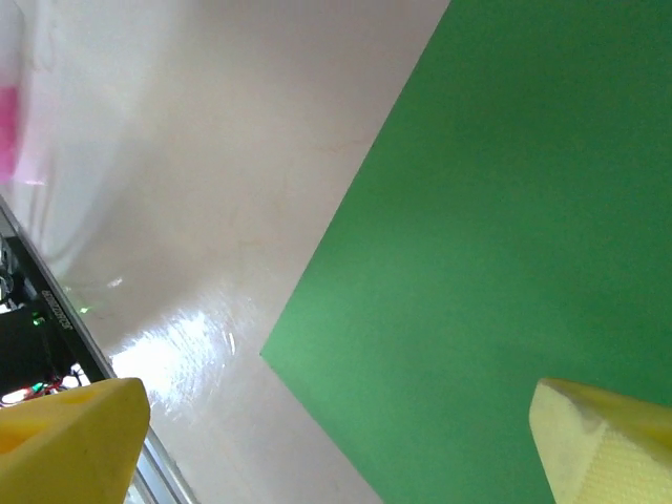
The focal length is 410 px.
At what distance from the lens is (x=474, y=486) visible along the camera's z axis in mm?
131

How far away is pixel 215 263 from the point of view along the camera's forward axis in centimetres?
19.3

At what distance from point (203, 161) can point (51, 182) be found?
183 millimetres

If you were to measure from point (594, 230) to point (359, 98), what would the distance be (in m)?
0.08

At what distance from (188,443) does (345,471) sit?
0.397 feet

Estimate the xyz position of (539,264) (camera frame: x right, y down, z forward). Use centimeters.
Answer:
(5.4, 0.3, 10.8)

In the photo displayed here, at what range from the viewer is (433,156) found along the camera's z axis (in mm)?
120

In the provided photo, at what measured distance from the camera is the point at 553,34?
0.10 metres

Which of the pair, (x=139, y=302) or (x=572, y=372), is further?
(x=139, y=302)

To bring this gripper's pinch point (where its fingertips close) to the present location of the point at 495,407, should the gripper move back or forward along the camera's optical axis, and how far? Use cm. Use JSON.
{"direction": "forward", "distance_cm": 2.8}

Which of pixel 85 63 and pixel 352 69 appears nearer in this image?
pixel 352 69

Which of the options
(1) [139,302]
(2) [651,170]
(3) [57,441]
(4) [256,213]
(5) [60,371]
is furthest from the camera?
(5) [60,371]

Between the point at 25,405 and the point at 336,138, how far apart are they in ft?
0.36

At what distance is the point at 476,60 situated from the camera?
10.8 cm

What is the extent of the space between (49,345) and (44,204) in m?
0.11

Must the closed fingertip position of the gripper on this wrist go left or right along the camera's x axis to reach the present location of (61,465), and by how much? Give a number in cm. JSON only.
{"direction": "left", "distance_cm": 4.6}

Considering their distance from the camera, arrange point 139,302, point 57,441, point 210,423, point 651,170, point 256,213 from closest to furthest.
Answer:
point 57,441
point 651,170
point 256,213
point 210,423
point 139,302

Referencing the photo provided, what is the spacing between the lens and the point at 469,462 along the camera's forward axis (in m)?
0.13

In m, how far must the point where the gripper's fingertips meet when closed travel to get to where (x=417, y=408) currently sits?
0.06

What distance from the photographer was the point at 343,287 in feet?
0.49

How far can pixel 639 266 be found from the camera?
0.310 feet

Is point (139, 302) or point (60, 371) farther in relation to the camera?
point (60, 371)

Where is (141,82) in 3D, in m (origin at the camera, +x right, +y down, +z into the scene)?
(-0.096, -0.085, 0.205)

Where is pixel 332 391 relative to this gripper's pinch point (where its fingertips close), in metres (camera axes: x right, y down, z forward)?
(-0.002, 0.021, 0.068)

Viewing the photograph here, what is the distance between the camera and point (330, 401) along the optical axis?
0.16m

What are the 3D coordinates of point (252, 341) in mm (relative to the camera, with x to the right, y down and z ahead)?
(-37, 41, 187)

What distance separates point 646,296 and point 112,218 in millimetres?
259
